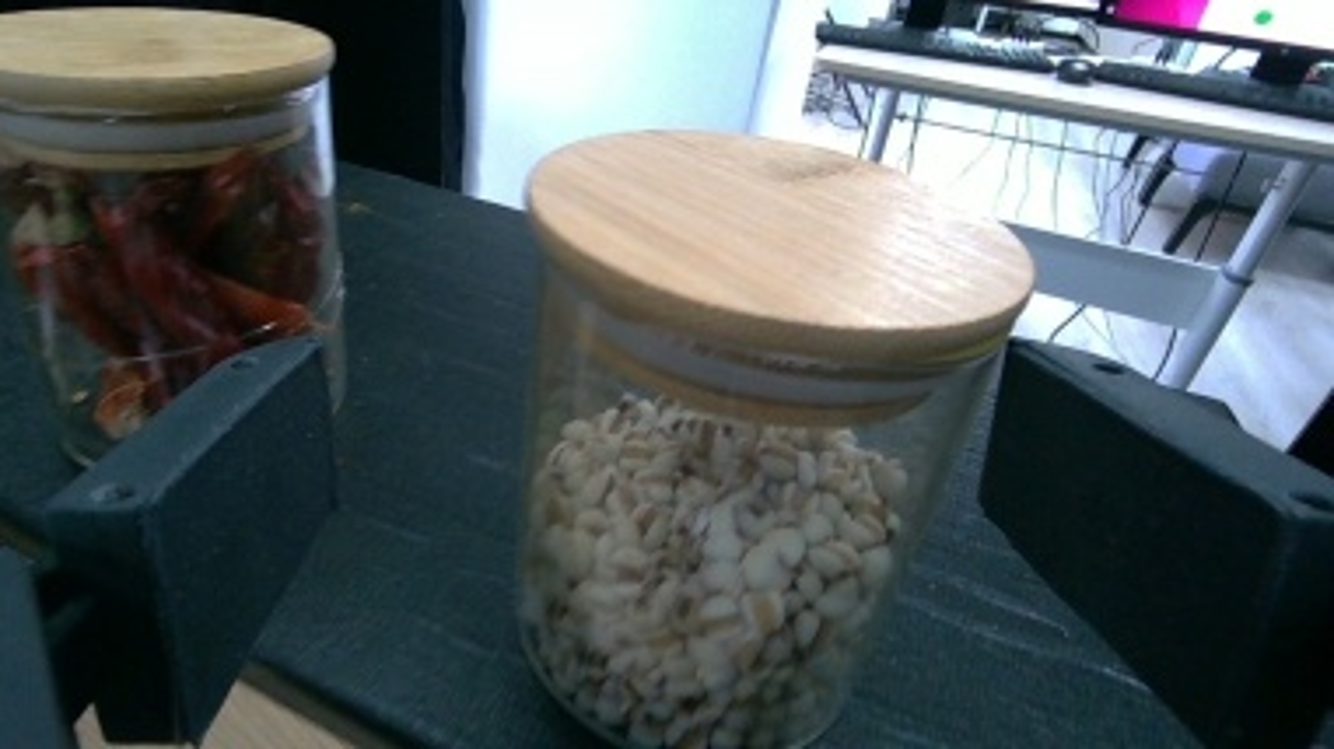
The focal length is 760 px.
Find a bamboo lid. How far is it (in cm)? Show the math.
Position in the image: (758, 246)
Edges: (537, 234), (1029, 266)
Size in pixels = √((1029 - 537)² + (266 - 234)²) = 493 px
Real size ≈ 6.2 cm
Distance = focal length · real size / size in pixels = 760 · 6.2 / 493 = 9.6 cm
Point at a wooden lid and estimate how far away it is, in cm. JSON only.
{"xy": [103, 57], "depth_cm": 13.1}
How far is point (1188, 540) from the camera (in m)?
0.07
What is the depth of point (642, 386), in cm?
9.1
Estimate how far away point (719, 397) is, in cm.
8.7
